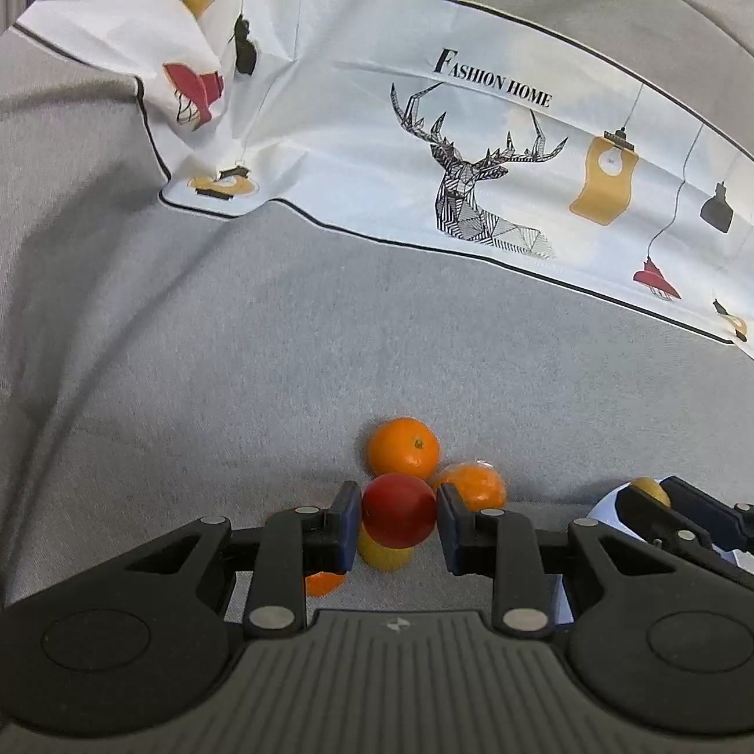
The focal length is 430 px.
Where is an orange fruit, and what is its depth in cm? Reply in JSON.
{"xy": [401, 446], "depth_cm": 22.8}
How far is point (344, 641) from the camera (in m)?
0.056
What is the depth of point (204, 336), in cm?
25.1
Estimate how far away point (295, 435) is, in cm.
24.2
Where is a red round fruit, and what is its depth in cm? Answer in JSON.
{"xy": [398, 503], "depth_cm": 14.5}
